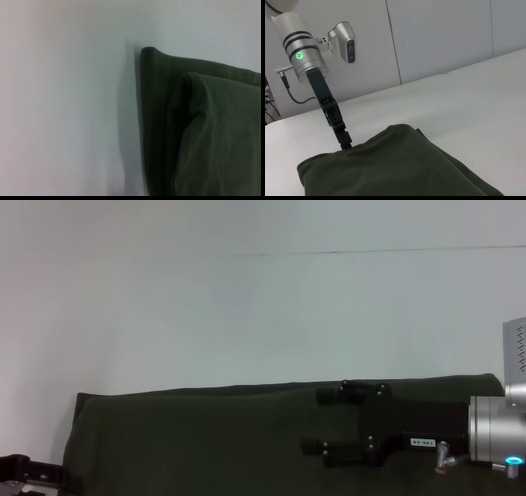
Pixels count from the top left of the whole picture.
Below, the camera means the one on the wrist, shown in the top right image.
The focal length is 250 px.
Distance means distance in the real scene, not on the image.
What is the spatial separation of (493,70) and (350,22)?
1.560ft

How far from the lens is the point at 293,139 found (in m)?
0.584

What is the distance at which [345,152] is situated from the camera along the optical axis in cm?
43.9

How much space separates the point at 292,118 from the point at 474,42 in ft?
2.214

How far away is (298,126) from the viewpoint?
65.7 cm

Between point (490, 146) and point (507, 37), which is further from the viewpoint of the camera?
point (507, 37)

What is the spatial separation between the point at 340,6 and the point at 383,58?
0.671ft

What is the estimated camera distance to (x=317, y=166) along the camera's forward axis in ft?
1.362

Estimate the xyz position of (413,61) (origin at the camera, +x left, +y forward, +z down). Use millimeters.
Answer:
(-55, 863, -131)

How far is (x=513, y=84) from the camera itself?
64.4 cm

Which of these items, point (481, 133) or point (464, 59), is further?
point (464, 59)

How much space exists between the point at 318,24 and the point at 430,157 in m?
0.545

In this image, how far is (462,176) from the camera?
1.131ft

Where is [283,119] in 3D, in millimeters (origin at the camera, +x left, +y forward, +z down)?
(332, 727, 61)

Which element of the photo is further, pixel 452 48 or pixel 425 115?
pixel 452 48

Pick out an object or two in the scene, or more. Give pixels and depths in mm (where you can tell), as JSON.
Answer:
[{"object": "cable", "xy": [293, 98]}, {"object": "grey wall", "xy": [441, 36], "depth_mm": 870}, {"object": "shirt", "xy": [399, 163], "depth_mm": 397}]

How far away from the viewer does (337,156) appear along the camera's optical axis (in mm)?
429

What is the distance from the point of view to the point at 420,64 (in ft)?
2.868
